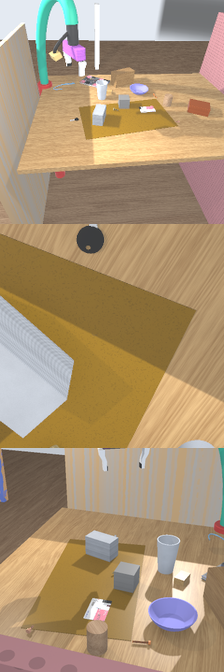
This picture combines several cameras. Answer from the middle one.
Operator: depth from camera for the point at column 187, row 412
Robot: ~39.1 cm.
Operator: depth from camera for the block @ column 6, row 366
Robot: ~29.4 cm.
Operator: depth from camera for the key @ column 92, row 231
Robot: ~31.7 cm.
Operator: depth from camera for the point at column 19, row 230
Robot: ~32.0 cm.
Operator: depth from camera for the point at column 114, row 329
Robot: ~35.4 cm.
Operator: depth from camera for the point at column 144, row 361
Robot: ~36.6 cm.
